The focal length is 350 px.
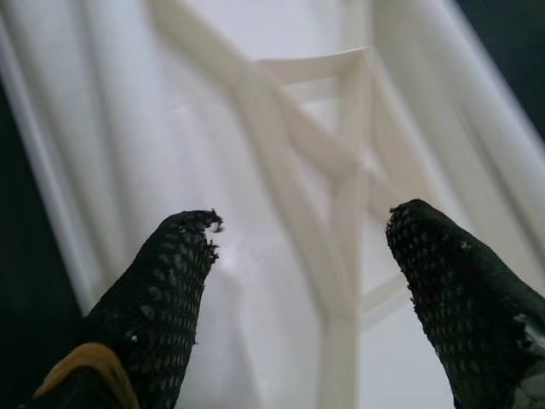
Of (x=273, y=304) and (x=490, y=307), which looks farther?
(x=273, y=304)

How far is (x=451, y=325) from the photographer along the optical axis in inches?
2.82

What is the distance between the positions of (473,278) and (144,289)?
0.062 m

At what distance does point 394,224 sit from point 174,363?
64 millimetres

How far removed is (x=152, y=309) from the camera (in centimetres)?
6.3

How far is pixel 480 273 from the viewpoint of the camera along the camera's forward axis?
64 millimetres

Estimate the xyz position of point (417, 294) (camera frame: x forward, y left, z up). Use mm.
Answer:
(84, -35, -23)

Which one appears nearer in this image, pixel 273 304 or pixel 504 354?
pixel 504 354

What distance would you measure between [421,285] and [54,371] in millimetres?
76

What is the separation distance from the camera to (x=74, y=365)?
0.175 ft

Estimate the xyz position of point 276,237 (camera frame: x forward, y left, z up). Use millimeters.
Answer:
(177, -1, -18)

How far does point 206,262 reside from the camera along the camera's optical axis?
9.1 centimetres

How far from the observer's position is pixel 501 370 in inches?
2.25

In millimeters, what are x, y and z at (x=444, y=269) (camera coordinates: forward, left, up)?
(74, -37, -14)

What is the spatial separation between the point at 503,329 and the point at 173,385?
6.1 centimetres

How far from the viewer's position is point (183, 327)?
0.074 metres

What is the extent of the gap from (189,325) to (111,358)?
0.078ft

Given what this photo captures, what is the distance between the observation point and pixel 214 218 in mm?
96

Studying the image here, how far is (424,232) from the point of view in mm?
82

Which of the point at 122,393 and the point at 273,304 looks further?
the point at 273,304

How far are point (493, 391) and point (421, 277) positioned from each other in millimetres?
27
